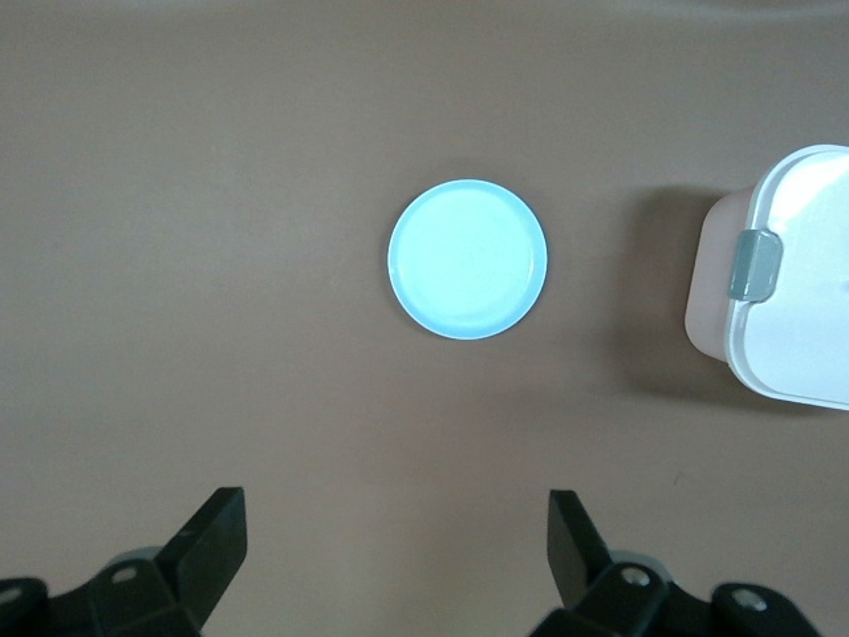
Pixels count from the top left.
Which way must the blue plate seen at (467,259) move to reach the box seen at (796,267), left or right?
right

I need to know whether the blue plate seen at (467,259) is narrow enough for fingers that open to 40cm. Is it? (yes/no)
yes

